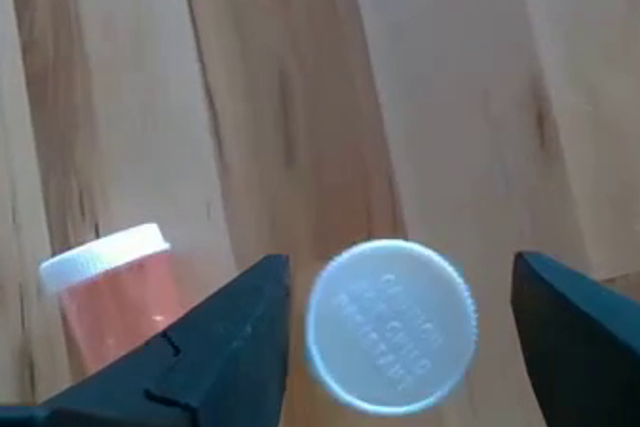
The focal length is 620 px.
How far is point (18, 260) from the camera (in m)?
0.151
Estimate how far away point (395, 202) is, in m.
0.157
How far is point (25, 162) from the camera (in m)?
0.154
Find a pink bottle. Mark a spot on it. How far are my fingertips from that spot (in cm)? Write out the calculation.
Where the fingertips would meet: pixel (414, 277), depth: about 10.9 cm
Pink bottle: pixel (111, 283), depth: about 14.3 cm
Forward = object depth - fingertip depth = 14.3 - 10.9 = 3.4 cm
Right of the fingertips: about -6.7 cm
Down from the fingertips: about 0.7 cm
Total distance = sqrt(forward^2 + right^2 + down^2) = sqrt(3.4^2 + (-6.7)^2 + 0.7^2) = 7.5 cm
